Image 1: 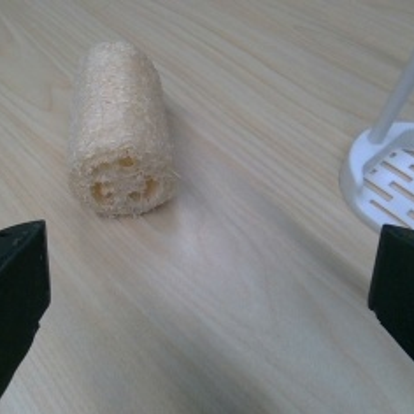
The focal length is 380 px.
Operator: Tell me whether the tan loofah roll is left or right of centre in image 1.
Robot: left
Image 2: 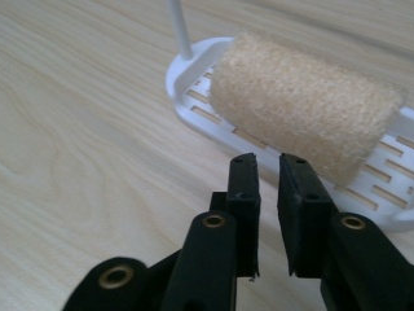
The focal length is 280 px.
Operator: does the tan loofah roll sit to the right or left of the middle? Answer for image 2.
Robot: right
